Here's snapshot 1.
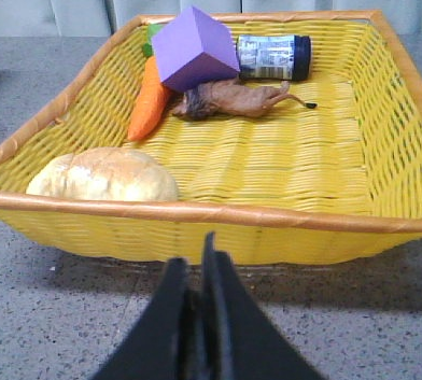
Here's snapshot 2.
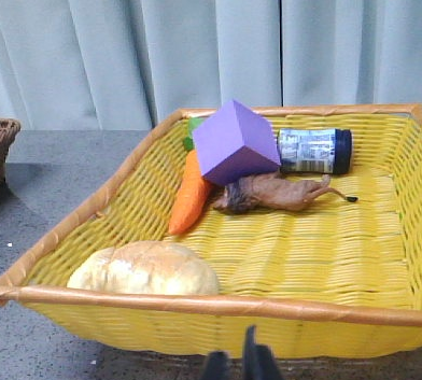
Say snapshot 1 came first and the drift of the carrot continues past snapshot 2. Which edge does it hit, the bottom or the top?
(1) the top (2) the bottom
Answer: (2)
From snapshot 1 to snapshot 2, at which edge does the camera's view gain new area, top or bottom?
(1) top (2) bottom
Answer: (1)
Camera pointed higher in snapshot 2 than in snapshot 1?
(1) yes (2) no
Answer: (1)
